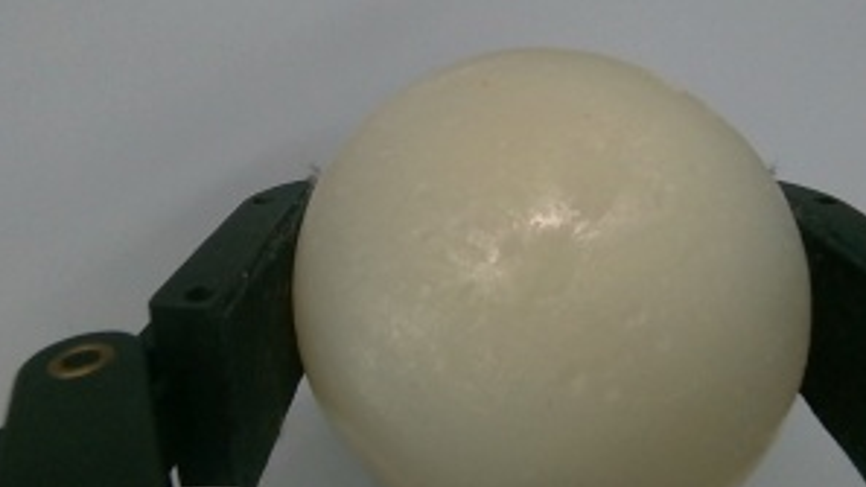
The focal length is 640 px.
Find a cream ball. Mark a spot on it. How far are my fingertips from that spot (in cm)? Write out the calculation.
Where the fingertips would meet: at (520, 226), depth ≈ 11.4 cm
Cream ball: at (555, 278), depth ≈ 6.7 cm
Forward = object depth - fingertip depth = 6.7 - 11.4 = -4.7 cm
Right of the fingertips ≈ 0.0 cm
Down from the fingertips ≈ 0.3 cm
Distance = sqrt(forward^2 + right^2 + down^2) = sqrt((-4.7)^2 + 0.0^2 + 0.3^2) = 4.7 cm
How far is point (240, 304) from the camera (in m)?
0.07
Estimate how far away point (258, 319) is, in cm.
7.2
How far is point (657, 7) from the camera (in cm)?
19.3
